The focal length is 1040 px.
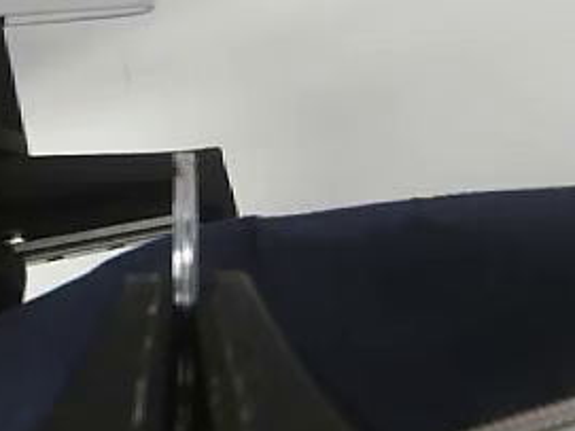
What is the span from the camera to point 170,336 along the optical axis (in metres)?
0.102

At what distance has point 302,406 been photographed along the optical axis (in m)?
0.090

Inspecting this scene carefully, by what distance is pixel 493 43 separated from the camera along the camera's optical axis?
1.663 feet

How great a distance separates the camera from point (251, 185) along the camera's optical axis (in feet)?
1.591

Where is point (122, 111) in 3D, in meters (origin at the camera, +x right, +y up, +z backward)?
(-0.085, 0.054, -0.531)

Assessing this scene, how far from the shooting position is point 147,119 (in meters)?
0.524

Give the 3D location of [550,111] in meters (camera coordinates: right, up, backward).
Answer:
(0.117, 0.047, -0.477)

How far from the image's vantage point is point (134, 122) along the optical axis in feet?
1.722

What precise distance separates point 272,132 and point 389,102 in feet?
0.188

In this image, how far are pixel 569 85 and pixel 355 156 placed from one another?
101 millimetres

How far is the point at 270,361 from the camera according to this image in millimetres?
96

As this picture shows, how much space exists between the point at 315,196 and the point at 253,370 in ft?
1.250

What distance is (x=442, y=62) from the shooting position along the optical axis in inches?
19.93

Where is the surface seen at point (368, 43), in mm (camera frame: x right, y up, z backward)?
(41, 86, -523)

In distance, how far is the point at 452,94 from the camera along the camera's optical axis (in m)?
0.493

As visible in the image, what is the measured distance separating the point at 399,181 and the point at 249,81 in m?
0.102
